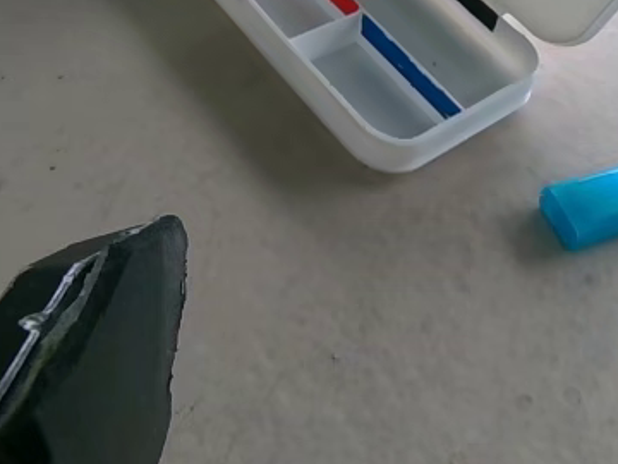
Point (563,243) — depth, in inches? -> About 8.8 inches.
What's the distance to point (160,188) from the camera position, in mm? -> About 222 millimetres.
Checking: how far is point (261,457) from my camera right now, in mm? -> About 183 millimetres.
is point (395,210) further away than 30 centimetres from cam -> No.
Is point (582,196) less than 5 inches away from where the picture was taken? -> No.
